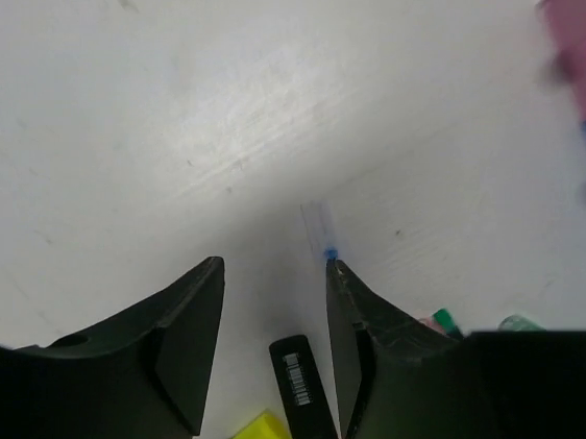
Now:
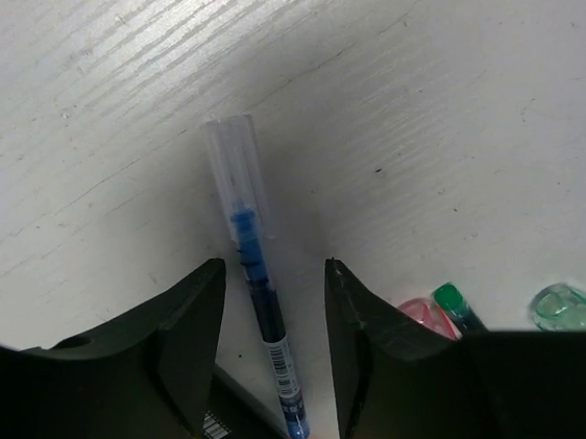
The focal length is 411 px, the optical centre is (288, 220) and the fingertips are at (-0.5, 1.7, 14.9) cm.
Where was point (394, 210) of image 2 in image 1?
[408, 257]
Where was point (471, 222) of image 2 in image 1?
[455, 268]
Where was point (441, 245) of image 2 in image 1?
[437, 282]
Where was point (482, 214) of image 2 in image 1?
[460, 263]
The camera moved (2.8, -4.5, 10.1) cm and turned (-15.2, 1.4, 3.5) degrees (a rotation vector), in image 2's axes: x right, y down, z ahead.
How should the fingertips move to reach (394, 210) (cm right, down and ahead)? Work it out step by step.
Same point in image 1: (408, 257)
Lens distortion: small
With the camera's turn undone = (408, 257) rotated by (15.2, -1.4, -3.5) degrees = (397, 140)
Parallax in y = 140 − 210 = -70 px
Pixels from centre = 140 − 220 = -80 px
Depth = (focal length × move down − pixels from centre × move ahead) / parallax = (411 × (-4.5) − (-80) × 10.1) / (-70) = (-1849.5 − (-808)) / (-70) = -1041.5 / (-70) = 14.9 cm
Right of the camera = (x − centre x) × depth / focal length = (394 − 288) × 14.9 / 411 = 3.8 cm
Down from the camera = (y − centre y) × depth / focal length = (210 − 220) × 14.9 / 411 = -0.4 cm
From the fingertips = (right, down, depth) − fingertips = (3.8, -0.4, 14.9) − (-0.5, 1.7, 14.9) = (4.3, -2.1, 0.0) cm
Would the fingertips close on that exact spot? no
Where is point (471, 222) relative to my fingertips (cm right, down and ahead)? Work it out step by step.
Same point in image 1: (455, 268)
Lens distortion: small
With the camera's turn undone = (455, 268) rotated by (15.2, -1.4, -3.5) degrees = (444, 148)
Parallax in y = 148 − 222 = -74 px
Pixels from centre = 148 − 220 = -72 px
Depth = (focal length × move down − pixels from centre × move ahead) / parallax = (411 × (-4.5) − (-72) × 10.1) / (-74) = (-1849.5 − (-727.2)) / (-74) = -1122.3 / (-74) = 15.2 cm
Right of the camera = (x − centre x) × depth / focal length = (471 − 288) × 15.2 / 411 = 6.8 cm
Down from the camera = (y − centre y) × depth / focal length = (222 − 220) × 15.2 / 411 = 0.1 cm
From the fingertips = (right, down, depth) − fingertips = (6.8, 0.1, 15.2) − (-0.5, 1.7, 14.9) = (7.3, -1.6, 0.3) cm
Would the fingertips close on that exact spot? no
